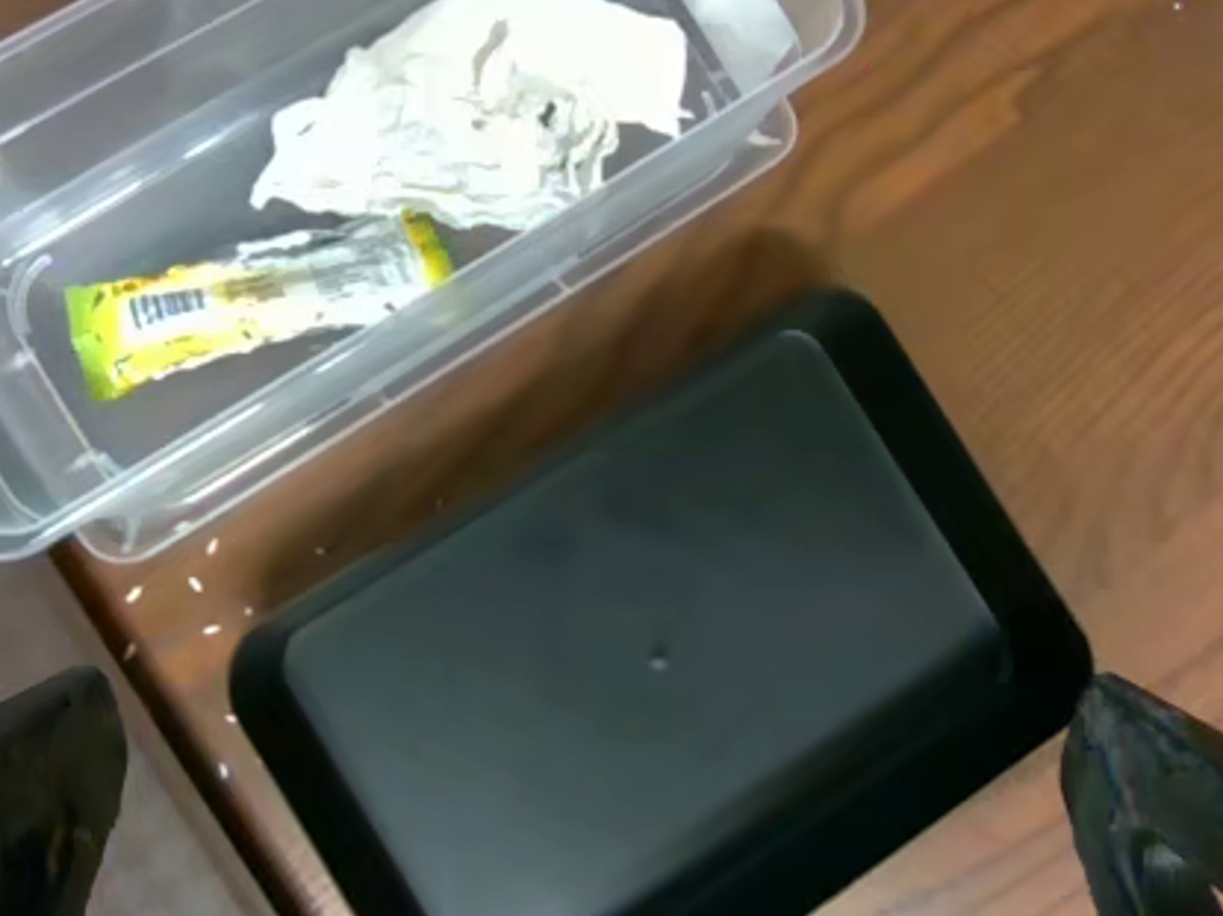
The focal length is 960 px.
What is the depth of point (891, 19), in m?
0.419
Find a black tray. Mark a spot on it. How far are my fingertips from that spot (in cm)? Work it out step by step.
Where the fingertips would meet: at (578, 759), depth ≈ 9.5 cm
Black tray: at (632, 705), depth ≈ 36.9 cm
Forward = object depth - fingertip depth = 36.9 - 9.5 = 27.4 cm
Right of the fingertips ≈ 2.0 cm
Down from the fingertips ≈ 8.0 cm
Distance = √(forward² + right² + down²) = √(27.4² + 2.0² + 8.0²) = 28.6 cm
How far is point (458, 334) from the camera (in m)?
0.377
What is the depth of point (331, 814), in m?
0.354
